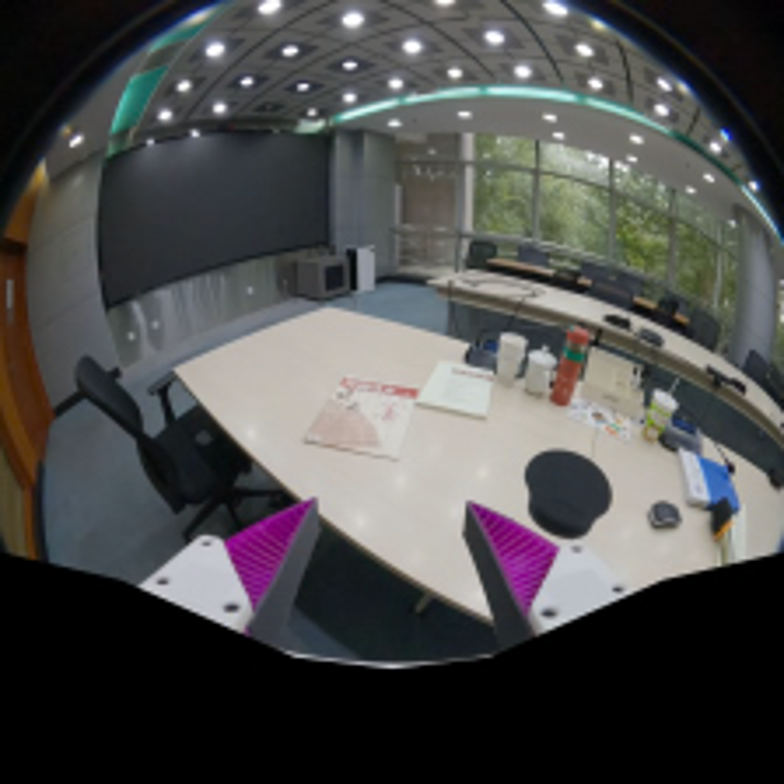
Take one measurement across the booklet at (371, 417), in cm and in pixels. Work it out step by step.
Actual size ≈ 21.8 cm
Edge pixels: (322, 407), (408, 425)
Apparent size = sqrt((408 - 322)^2 + (425 - 407)^2) = 88 px
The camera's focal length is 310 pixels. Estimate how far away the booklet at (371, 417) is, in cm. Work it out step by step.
Depth = focal length * actual size / apparent size = 310 * 21.8 / 88 = 76.8 cm
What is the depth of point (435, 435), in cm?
67.5
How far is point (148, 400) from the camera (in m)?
2.144
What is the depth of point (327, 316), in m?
1.411
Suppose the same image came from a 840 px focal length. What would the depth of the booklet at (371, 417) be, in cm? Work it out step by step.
Depth = focal length * actual size / apparent size = 840 * 21.8 / 88 = 208.1 cm
